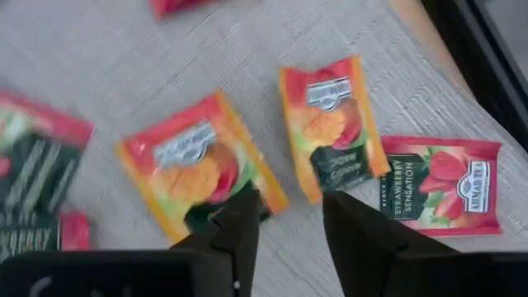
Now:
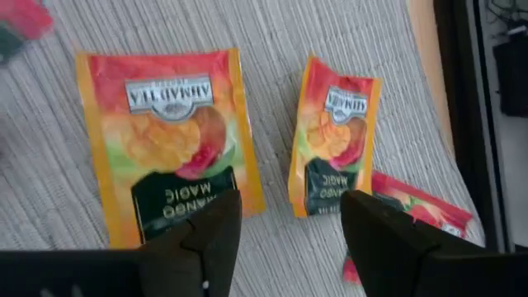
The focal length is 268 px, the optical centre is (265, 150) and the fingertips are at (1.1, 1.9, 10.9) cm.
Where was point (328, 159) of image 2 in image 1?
[331, 144]
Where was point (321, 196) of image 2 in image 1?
[334, 177]
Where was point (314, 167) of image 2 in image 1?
[320, 155]
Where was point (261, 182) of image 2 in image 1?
[279, 183]
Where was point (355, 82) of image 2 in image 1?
[331, 69]
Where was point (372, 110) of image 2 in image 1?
[358, 85]
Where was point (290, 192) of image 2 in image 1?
[303, 185]
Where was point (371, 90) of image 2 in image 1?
[352, 68]
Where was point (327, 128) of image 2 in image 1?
[320, 118]
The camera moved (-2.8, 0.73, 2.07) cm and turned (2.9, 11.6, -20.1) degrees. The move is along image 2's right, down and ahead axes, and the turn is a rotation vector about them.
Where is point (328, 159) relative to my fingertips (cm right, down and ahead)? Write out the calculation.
Match in image 1: (331, 144)
Lens distortion: small
With the camera's turn undone = (331, 144) rotated by (-2.9, -11.6, 20.1) degrees = (272, 170)
Parallax in x = 272 - 328 = -56 px
Pixels from centre = 272 - 265 = 7 px
Depth = (focal length * move right - pixels from centre * move ahead) / parallax = (268 * (-2.8) - 7 * 2.07) / (-56) = (-750.4 - 14.49) / (-56) = -764.89 / (-56) = 13.7 cm
Right of the camera = (x - centre x) * depth / focal length = (328 - 265) * 13.7 / 268 = 3.2 cm
Down from the camera = (y - centre y) * depth / focal length = (159 - 150) * 13.7 / 268 = 0.5 cm
From the fingertips = (right, down, depth) - fingertips = (3.2, 0.5, 13.7) - (1.1, 1.9, 10.9) = (2.1, -1.4, 2.8) cm
Between the fingers? no
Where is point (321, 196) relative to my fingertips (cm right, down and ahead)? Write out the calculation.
Match in image 1: (334, 177)
Lens distortion: small
With the camera's turn undone = (334, 177) rotated by (-2.9, -11.6, 20.1) degrees = (264, 202)
Parallax in x = 264 - 321 = -57 px
Pixels from centre = 264 - 265 = -1 px
Depth = (focal length * move right - pixels from centre * move ahead) / parallax = (268 * (-2.8) - (-1) * 2.07) / (-57) = (-750.4 - (-2.07)) / (-57) = -748.33 / (-57) = 13.1 cm
Right of the camera = (x - centre x) * depth / focal length = (321 - 265) * 13.1 / 268 = 2.7 cm
Down from the camera = (y - centre y) * depth / focal length = (196 - 150) * 13.1 / 268 = 2.2 cm
From the fingertips = (right, down, depth) - fingertips = (2.7, 2.2, 13.1) - (1.1, 1.9, 10.9) = (1.6, 0.3, 2.2) cm
Between the fingers? no
